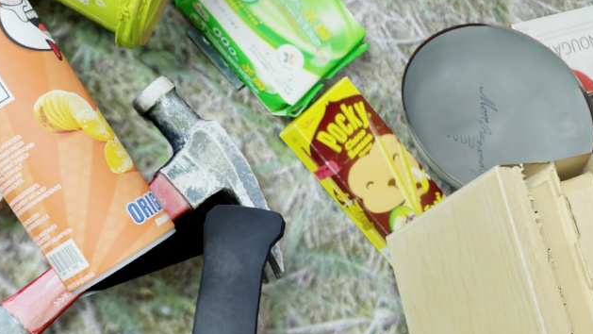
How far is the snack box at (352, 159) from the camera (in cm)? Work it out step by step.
Edges: (311, 105), (410, 221)
Real span ≈ 10.7 cm
Span in the image = √((410 - 311)² + (221 - 105)²) = 153 px
Focal length ≈ 870 px
Distance = focal length × real span / span in the image = 870 × 10.7 / 153 = 60.8 cm
